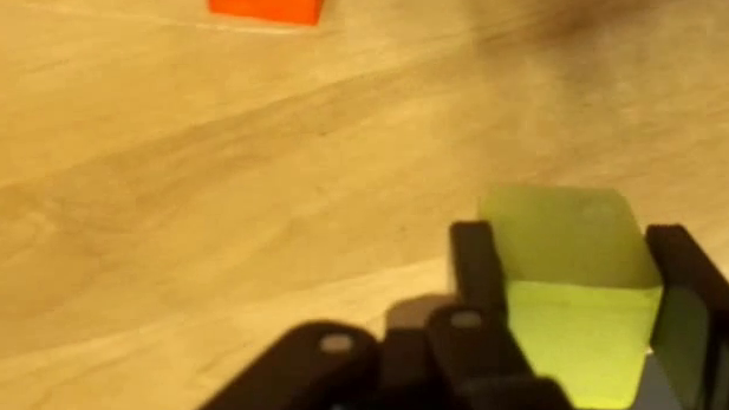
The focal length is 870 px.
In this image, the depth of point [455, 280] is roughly 146 mm.
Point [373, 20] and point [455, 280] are 113 mm apart.
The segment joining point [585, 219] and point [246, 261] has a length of 169 mm.
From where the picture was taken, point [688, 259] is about 148 mm away.
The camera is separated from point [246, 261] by 310 mm.
